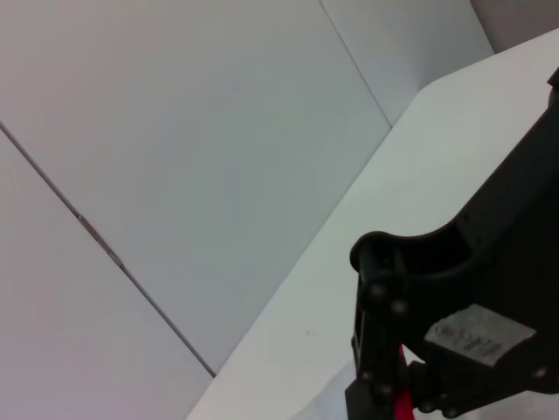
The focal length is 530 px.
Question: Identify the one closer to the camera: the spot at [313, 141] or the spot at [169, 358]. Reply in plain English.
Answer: That's the spot at [169, 358].

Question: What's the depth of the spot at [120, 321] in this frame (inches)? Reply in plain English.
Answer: It's 14.4 inches away.

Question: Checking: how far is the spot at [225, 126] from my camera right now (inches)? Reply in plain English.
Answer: 17.8 inches from the camera.

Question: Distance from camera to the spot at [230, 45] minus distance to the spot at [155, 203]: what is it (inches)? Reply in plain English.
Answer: Around 2.9 inches deeper.

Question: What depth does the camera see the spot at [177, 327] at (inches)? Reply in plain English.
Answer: Estimated at 15.6 inches.

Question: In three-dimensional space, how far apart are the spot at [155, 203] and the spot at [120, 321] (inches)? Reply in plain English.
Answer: Around 3.5 inches, point to point.

